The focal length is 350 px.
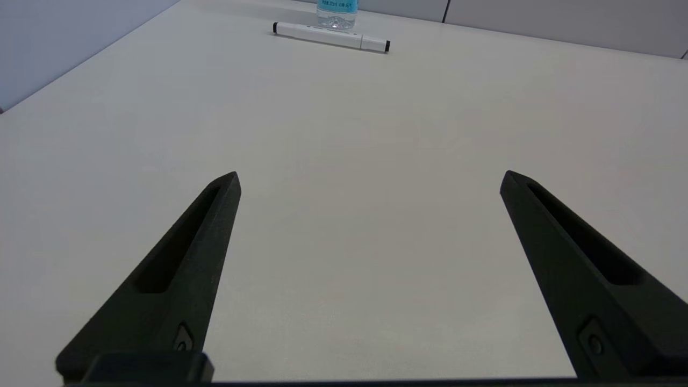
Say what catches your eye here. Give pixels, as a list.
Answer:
- soda water (337,11)

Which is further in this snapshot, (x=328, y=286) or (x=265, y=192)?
(x=265, y=192)

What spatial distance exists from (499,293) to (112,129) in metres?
0.31

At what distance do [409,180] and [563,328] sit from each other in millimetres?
193

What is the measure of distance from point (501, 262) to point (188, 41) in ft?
1.36

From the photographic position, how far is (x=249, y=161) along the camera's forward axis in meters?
0.27

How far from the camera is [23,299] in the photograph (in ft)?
0.57

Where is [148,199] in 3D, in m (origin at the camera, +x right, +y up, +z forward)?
(-0.134, -0.001, 0.230)

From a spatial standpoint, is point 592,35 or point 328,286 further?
point 592,35

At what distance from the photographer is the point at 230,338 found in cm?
17.1

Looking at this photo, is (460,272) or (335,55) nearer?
(460,272)

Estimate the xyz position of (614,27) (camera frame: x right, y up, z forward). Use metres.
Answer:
(0.430, 0.278, 0.558)

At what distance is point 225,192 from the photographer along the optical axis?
0.10 metres

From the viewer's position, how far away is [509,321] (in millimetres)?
194

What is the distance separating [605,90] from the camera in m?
0.45

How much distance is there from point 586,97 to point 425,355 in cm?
41.1

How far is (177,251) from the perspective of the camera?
3.33 inches

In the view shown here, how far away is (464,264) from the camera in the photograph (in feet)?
0.72
